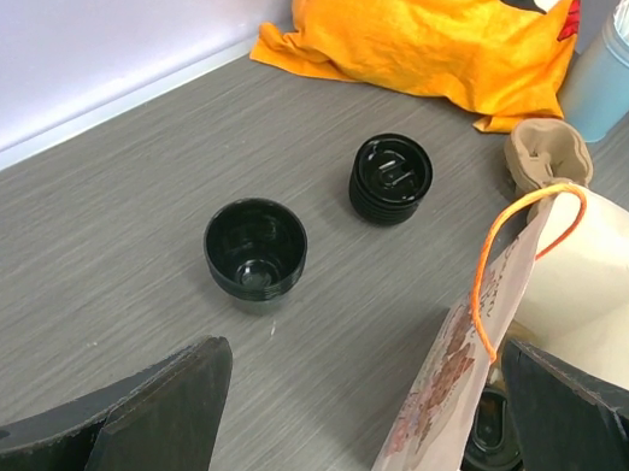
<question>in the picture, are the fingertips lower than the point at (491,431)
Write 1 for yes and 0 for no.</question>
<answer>0.</answer>
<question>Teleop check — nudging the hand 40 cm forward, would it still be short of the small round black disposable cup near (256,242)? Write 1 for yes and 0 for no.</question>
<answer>0</answer>
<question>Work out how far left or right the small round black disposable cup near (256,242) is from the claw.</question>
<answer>It's 11.5 cm left.</answer>
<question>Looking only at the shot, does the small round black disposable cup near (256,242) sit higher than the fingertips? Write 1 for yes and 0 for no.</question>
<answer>1.</answer>
